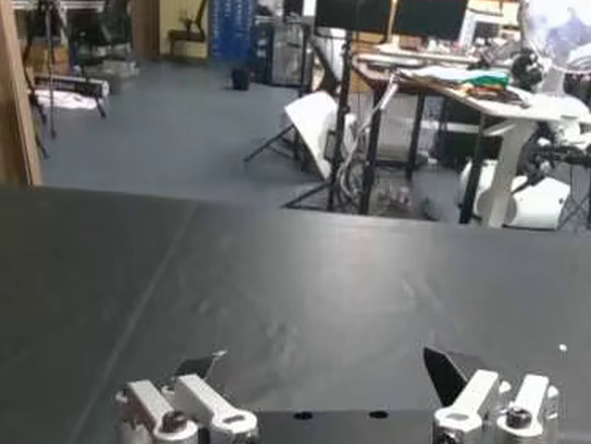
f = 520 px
A string stretched from the point at (x=65, y=94) to the point at (x=587, y=310) would measure 15.7 ft.
A string stretched from the point at (x=563, y=381) to the point at (x=558, y=116) would measure 4.1 ft.
A string stretched from the point at (x=249, y=10) to the point at (x=574, y=208) would measure 16.5 ft.
The camera is separated from the point at (x=103, y=89) by 15.6 ft.
The offset in depth of the point at (x=65, y=94) relative to the point at (x=587, y=310) is 13.3 ft.
